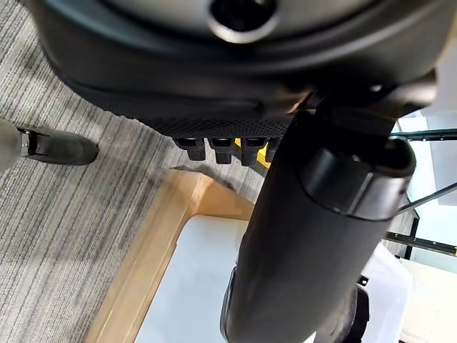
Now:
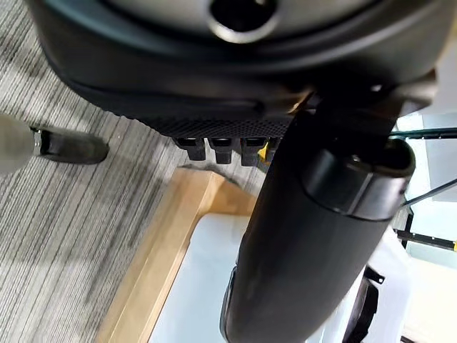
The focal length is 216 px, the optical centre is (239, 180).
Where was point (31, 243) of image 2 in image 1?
[20, 244]
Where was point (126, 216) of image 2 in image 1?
[116, 218]
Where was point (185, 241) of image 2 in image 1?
[171, 243]
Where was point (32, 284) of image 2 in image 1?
[20, 285]
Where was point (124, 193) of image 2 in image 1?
[114, 194]
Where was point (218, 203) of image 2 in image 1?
[205, 205]
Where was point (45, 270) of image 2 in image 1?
[33, 271]
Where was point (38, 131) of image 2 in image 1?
[25, 131]
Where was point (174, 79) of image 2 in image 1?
on the gripper
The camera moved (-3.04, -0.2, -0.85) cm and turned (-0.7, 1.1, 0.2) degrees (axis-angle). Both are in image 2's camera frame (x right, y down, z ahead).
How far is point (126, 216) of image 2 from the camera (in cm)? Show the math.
In image 1: (116, 218)
Lens distortion: small
Corrected for the turn = (116, 218) rotated by (0.7, -1.1, -0.2) degrees = (111, 216)
Shift in x = 111 - 126 = -15 px
Pixels from centre = 111 - 239 = -128 px
Depth = (focal length * move right - pixels from centre * move ahead) / shift = (216 * (-3.04) - (-128) * (-0.85)) / (-15) = (-656.64 - 108.8) / (-15) = -765.44 / (-15) = 51.0 cm
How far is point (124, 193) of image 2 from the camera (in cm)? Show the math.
In image 1: (114, 194)
Lens distortion: small
Corrected for the turn = (114, 194) rotated by (0.7, -1.1, -0.2) degrees = (109, 192)
Shift in x = 109 - 124 = -15 px
Pixels from centre = 109 - 239 = -130 px
Depth = (focal length * move right - pixels from centre * move ahead) / shift = (216 * (-3.04) - (-130) * (-0.85)) / (-15) = (-656.64 - 110.5) / (-15) = -767.14 / (-15) = 51.1 cm
